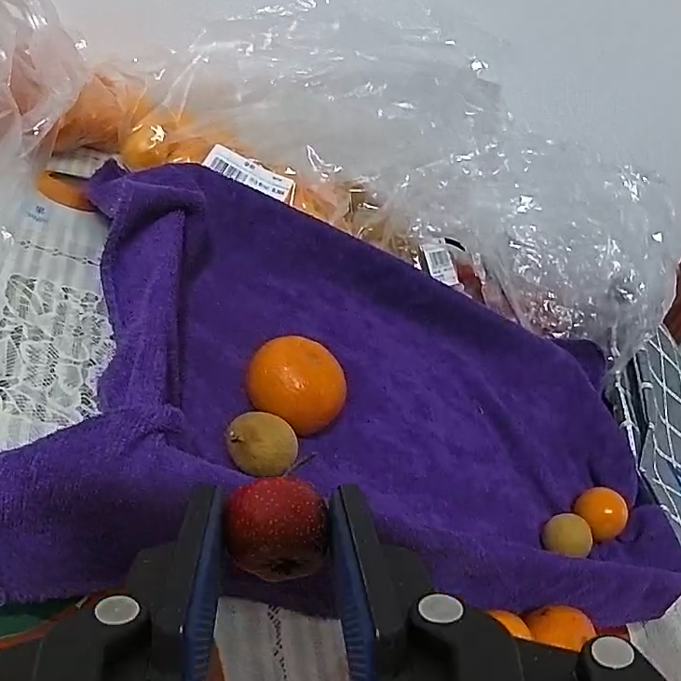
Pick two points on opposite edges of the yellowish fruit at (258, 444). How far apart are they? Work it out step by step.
True size: about 2.5 cm
Edges: (227, 444), (297, 444)
Apparent size = 297 - 227 = 70 px
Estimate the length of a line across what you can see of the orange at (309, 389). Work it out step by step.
True size: about 4.1 cm
Edges: (253, 355), (341, 408)
Apparent size = sqrt((341 - 253)^2 + (408 - 355)^2) = 103 px
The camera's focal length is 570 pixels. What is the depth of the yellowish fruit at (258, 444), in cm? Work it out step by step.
Distance from the camera = focal length * true size / apparent size = 570 * 2.5 / 70 = 20.4 cm
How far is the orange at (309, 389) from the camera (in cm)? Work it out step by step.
Distance from the camera = focal length * true size / apparent size = 570 * 4.1 / 103 = 22.7 cm
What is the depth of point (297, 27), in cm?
35.3
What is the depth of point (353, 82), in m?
0.390
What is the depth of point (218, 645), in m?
0.154
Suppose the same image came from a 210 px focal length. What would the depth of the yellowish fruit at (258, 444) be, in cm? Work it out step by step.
Distance from the camera = focal length * true size / apparent size = 210 * 2.5 / 70 = 7.5 cm
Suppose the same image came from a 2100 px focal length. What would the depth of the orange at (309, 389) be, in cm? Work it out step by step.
Distance from the camera = focal length * true size / apparent size = 2100 * 4.1 / 103 = 83.6 cm
